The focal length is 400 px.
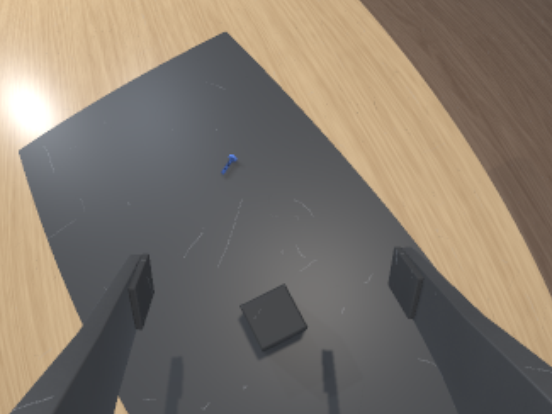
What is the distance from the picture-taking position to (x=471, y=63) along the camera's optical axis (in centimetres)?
127.8

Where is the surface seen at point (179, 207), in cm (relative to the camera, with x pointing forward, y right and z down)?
(31.2, -7.8, 0.1)

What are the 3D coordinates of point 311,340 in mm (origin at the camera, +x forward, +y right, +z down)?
(272, 26, 95)

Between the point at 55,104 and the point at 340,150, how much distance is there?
293 millimetres

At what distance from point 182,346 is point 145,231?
97 mm

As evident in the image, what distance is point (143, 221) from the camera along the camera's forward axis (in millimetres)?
308

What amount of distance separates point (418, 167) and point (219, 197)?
17.0cm

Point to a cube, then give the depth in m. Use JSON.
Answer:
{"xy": [274, 318], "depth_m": 0.246}

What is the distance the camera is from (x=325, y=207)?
0.31 metres

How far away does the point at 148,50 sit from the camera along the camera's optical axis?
0.38 meters

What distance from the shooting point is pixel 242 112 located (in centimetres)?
34.7

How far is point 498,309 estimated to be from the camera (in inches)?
10.85

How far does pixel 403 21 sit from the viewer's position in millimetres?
1361

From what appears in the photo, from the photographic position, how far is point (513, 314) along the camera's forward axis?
0.27 m
